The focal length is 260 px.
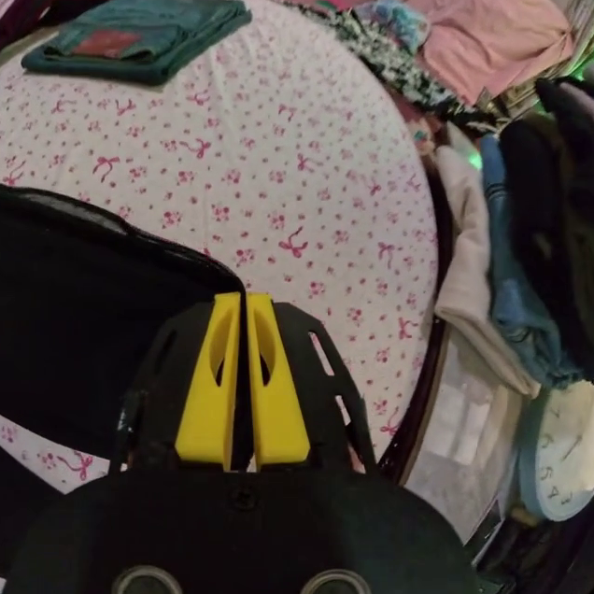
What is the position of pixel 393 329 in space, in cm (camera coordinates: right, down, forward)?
(10.3, 3.3, 27.2)

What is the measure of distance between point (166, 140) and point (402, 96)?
2.096 feet

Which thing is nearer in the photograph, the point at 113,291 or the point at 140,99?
the point at 113,291

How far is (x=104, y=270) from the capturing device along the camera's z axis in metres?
0.163

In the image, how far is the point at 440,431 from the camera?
0.814ft

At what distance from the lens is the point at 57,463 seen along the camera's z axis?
4.87 inches

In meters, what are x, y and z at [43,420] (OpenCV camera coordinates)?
(-0.193, 0.102, 0.125)

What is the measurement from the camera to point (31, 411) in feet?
0.399

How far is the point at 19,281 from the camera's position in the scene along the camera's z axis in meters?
0.131

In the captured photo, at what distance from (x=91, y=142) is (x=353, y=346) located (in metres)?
0.334

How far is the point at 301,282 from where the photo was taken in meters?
0.238

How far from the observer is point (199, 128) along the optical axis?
0.750 ft

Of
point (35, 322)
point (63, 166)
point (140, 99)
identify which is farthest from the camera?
point (140, 99)

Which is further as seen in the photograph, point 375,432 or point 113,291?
point 375,432

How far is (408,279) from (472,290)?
74mm

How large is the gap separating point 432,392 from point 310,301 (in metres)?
0.168

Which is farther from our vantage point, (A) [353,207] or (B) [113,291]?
(A) [353,207]

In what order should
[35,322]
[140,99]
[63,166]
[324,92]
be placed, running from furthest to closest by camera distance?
[324,92] → [140,99] → [63,166] → [35,322]

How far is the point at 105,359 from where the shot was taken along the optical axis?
0.510ft

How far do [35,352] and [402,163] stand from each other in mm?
474

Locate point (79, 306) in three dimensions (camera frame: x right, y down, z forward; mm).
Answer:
(-163, 8, 152)

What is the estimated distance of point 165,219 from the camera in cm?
19.9

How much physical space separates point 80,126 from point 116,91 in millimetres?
68
